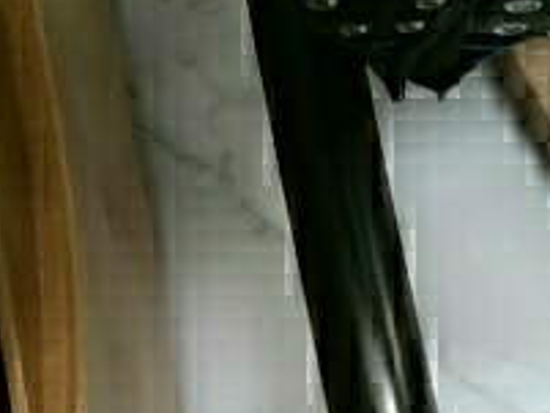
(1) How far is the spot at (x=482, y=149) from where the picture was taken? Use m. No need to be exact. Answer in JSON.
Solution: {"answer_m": 0.25}
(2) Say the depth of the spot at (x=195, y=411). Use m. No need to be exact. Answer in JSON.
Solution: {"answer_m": 0.24}
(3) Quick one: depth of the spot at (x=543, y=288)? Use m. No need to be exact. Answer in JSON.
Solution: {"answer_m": 0.24}
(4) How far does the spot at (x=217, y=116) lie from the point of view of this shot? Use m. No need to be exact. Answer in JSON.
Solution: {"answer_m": 0.25}
